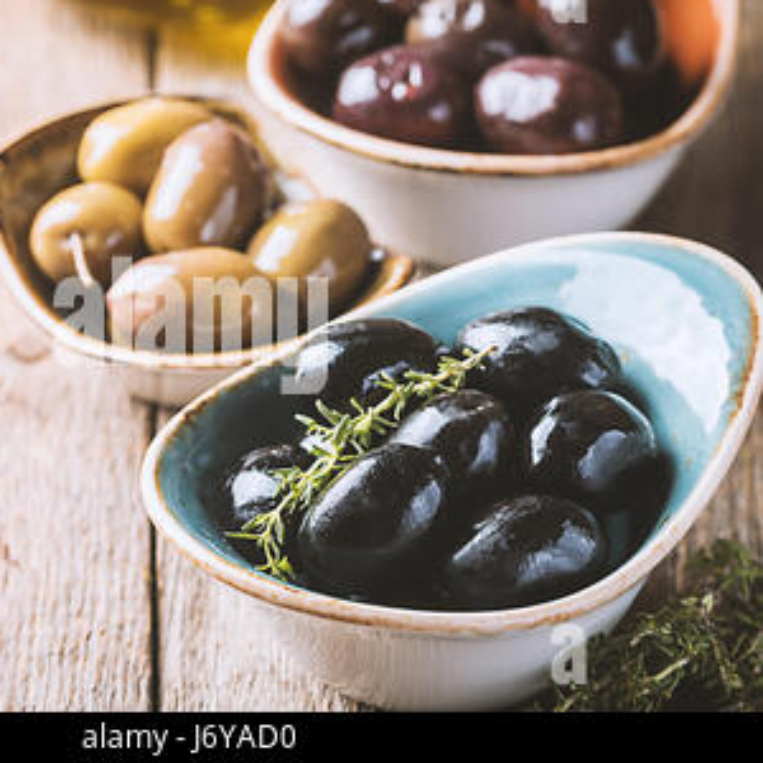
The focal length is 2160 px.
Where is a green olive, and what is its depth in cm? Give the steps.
Position in the image: (192, 303)
Endpoints: (108, 306), (273, 298)
Size in pixels = sqrt((273 - 108)**2 + (306 - 298)**2) = 165 px
True size ~ 3.2 cm
Distance = focal length * true size / size in pixels = 2160 * 3.2 / 165 = 41.9 cm
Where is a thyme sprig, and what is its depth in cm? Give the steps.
Position in the image: (344, 451)
Endpoints: (250, 540), (492, 349)
Size in pixels = sqrt((492 - 250)**2 + (540 - 349)**2) = 308 px
True size ~ 5.2 cm
Distance = focal length * true size / size in pixels = 2160 * 5.2 / 308 = 36.5 cm
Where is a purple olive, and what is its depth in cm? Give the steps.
Position in the image: (548, 108)
Endpoints: (474, 100), (621, 115)
Size in pixels = sqrt((621 - 474)**2 + (115 - 100)**2) = 148 px
True size ~ 3.0 cm
Distance = focal length * true size / size in pixels = 2160 * 3.0 / 148 = 43.8 cm
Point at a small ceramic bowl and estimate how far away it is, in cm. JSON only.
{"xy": [31, 291], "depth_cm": 42.8}
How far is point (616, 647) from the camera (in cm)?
36.9
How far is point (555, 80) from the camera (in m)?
0.435
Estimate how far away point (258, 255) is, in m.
0.435
